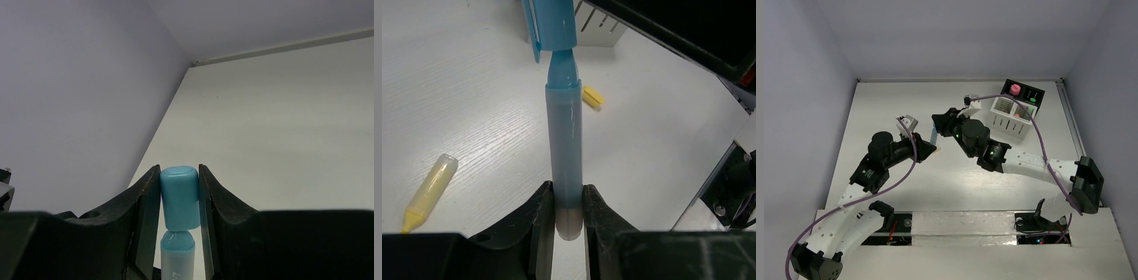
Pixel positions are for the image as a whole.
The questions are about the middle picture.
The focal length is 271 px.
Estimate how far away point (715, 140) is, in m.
0.58
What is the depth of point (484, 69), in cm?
40.9
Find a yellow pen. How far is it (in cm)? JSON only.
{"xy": [428, 190], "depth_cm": 30.5}
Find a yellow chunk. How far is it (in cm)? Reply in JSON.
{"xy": [593, 96], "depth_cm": 46.3}
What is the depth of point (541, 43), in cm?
9.6
